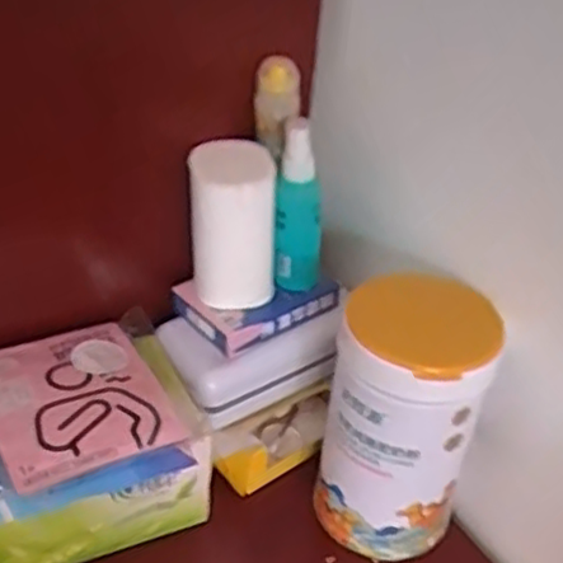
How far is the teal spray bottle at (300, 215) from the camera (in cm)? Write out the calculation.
Edge pixels: (300, 116), (297, 291)
Actual size: about 12.9 cm
Size in pixels = sqrt((300 - 297)^2 + (291 - 116)^2) = 175 px
Focal length: about 850 px
Depth = focal length * actual size / size in pixels = 850 * 12.9 / 175 = 62.7 cm
